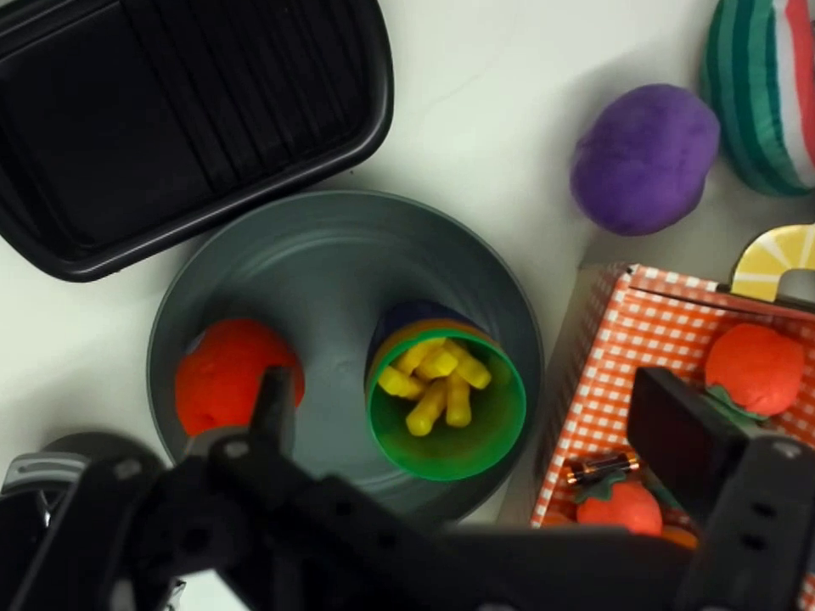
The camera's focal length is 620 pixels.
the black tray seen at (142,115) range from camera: 14.9 inches
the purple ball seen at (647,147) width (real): 2.6 inches
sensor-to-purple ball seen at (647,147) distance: 12.9 inches
